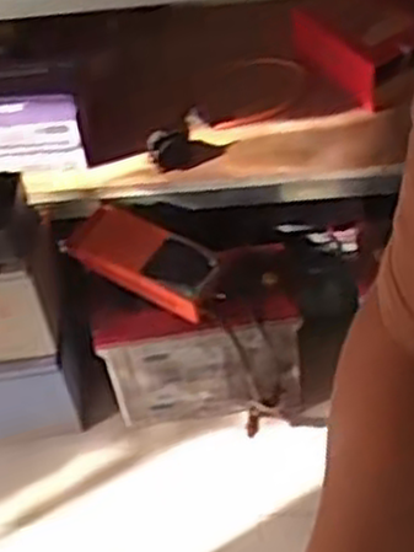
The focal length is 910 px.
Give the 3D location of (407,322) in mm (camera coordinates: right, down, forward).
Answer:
(85, 19, 398)

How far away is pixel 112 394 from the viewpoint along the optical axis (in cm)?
163.6

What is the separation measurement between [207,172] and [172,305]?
0.821ft

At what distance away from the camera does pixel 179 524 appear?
5.215 feet

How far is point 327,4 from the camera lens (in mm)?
1595

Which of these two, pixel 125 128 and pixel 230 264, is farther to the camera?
pixel 125 128

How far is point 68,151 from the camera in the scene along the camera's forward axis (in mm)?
1628

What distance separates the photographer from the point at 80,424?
1.73m

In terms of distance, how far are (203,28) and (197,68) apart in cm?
8.4

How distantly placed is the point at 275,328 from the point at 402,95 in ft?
1.54

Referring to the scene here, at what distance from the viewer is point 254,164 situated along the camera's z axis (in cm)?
159.5

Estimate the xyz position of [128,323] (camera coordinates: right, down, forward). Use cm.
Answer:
(-13.3, 7.9, 154.8)

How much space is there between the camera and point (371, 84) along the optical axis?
5.128 ft

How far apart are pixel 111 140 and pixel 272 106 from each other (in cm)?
38.6

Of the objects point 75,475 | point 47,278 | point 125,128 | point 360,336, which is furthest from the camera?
point 125,128

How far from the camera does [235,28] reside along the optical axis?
6.165 feet

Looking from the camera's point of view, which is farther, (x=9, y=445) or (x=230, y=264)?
(x=9, y=445)

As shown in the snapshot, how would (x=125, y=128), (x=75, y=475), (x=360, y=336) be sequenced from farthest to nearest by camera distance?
(x=125, y=128), (x=75, y=475), (x=360, y=336)

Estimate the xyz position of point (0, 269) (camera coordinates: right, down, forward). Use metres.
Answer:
(-0.335, -0.010, 1.475)

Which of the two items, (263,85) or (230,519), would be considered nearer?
(230,519)

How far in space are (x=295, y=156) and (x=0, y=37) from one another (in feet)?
1.97

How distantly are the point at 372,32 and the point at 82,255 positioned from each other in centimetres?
65.8

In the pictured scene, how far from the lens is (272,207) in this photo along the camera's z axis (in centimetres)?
168.5
